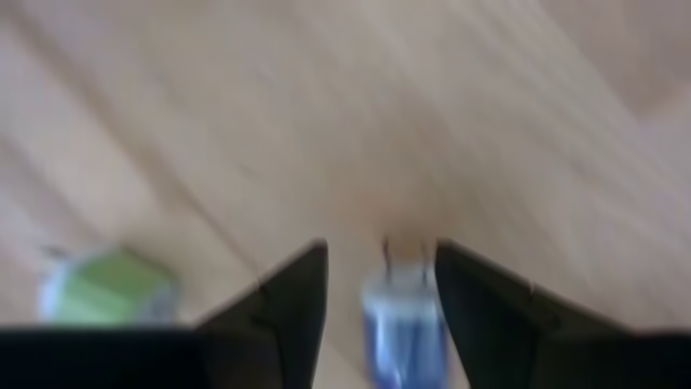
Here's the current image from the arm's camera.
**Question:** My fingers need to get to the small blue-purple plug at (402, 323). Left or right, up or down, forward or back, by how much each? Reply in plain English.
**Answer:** I'd say 0.007 m right, 0.024 m down and 0.003 m back.

